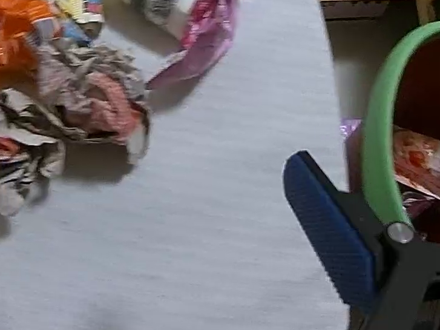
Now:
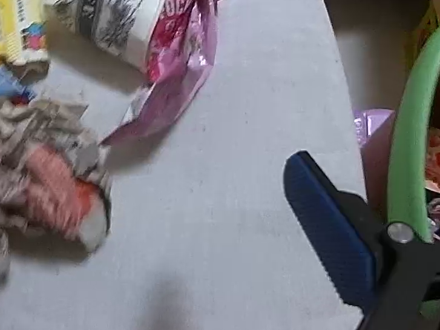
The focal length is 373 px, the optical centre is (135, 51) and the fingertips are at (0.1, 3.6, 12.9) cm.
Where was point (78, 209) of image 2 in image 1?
[129, 123]
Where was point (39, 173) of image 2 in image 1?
[104, 91]
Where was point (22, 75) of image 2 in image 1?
[83, 29]
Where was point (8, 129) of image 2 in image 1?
[77, 62]
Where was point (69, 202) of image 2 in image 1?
[124, 115]
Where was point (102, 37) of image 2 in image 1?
[151, 8]
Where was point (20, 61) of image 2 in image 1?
[82, 20]
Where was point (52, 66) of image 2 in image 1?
[104, 30]
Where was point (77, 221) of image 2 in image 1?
[127, 132]
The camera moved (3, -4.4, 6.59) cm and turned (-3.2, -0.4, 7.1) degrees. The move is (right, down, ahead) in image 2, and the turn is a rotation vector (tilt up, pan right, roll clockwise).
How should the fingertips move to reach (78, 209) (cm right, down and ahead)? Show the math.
Match in image 1: (129, 123)
Lens distortion: too large to triangulate
Estimated depth: about 16.4 cm
Right of the camera: about -2.7 cm
Down from the camera: about 7.5 cm
From the fingertips = (right, down, depth) - fingertips = (-2.7, 7.5, 16.4) - (0.1, 3.6, 12.9) = (-2.8, 3.9, 3.5) cm
Would the fingertips close on that exact spot? no
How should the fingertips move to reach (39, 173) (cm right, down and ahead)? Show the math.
Match in image 1: (104, 91)
Lens distortion: too large to triangulate
Estimated depth: about 16.6 cm
Right of the camera: about -4.5 cm
Down from the camera: about 5.8 cm
From the fingertips = (right, down, depth) - fingertips = (-4.5, 5.8, 16.6) - (0.1, 3.6, 12.9) = (-4.6, 2.2, 3.7) cm
Would the fingertips close on that exact spot? no
